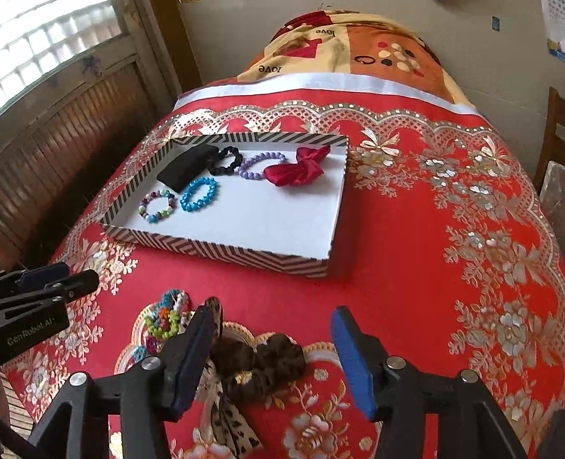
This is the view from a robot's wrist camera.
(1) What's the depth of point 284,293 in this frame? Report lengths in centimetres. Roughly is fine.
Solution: 25 cm
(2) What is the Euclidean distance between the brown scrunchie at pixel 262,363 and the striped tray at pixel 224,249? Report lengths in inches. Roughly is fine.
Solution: 5 in
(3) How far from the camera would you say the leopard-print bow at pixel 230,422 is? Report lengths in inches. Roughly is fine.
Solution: 6 in
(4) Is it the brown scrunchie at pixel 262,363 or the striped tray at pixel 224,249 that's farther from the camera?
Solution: The striped tray
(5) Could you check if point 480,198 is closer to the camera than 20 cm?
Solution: No
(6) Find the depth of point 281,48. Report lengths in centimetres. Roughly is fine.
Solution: 56 cm
